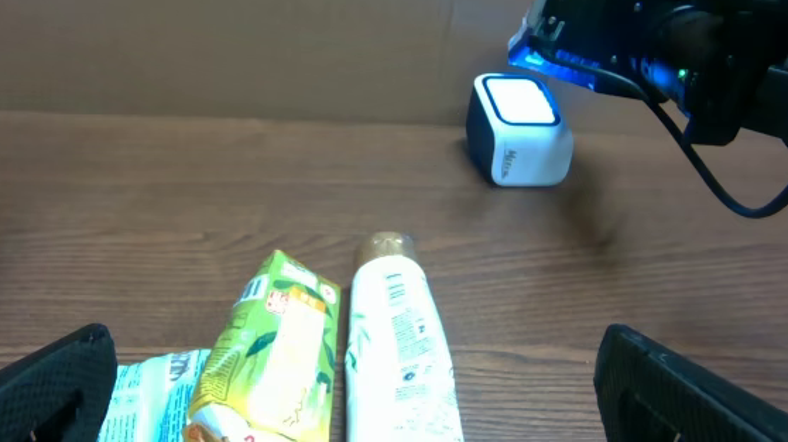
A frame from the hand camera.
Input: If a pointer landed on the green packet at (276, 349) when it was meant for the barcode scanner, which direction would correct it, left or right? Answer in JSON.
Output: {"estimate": "right"}
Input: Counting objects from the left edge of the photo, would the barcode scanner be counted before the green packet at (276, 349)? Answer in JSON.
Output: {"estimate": "no"}
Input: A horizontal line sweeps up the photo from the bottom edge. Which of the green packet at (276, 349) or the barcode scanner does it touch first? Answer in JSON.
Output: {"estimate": "the green packet"}
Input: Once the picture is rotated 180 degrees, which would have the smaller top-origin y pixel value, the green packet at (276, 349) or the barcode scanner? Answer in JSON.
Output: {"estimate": "the green packet"}
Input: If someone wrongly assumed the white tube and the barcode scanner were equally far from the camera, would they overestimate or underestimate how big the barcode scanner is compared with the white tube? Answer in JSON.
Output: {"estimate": "underestimate"}
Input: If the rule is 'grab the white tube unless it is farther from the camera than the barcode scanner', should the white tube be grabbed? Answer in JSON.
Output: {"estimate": "yes"}
